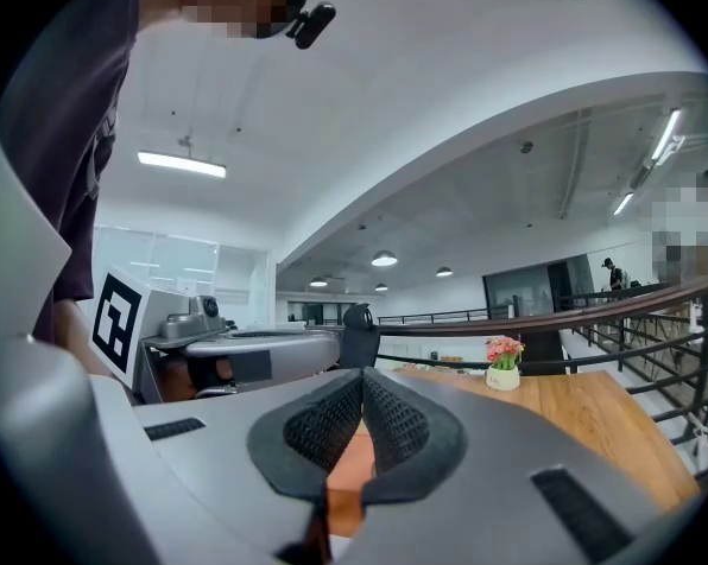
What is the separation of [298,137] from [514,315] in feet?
23.99

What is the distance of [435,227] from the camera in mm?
4664

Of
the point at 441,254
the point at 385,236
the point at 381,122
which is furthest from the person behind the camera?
the point at 441,254

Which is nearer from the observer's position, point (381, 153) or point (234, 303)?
point (381, 153)

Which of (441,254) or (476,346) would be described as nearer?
(476,346)

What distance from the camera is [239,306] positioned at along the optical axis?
11.802 feet

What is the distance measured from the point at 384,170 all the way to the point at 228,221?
3.32 m

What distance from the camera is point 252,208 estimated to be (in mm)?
3467

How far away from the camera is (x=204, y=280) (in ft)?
8.97

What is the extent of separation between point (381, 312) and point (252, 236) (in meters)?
6.16

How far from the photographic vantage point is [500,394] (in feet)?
1.55

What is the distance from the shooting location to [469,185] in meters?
3.07

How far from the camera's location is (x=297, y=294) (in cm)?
589.9

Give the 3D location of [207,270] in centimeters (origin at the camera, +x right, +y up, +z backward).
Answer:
(-268.4, 21.4, -278.3)

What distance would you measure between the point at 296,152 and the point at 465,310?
21.528 ft

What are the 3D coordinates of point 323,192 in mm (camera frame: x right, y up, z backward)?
(-445, 1296, -2422)

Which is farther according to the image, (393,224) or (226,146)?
(393,224)

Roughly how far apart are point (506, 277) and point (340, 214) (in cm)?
591.6

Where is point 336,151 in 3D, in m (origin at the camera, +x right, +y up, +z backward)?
(-0.272, 1.961, -2.324)

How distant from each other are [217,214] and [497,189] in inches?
236.01

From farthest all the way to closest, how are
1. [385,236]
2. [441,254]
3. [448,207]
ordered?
1. [441,254]
2. [385,236]
3. [448,207]

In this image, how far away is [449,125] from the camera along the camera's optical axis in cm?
99.3

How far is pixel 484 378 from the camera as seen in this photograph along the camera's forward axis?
643 mm
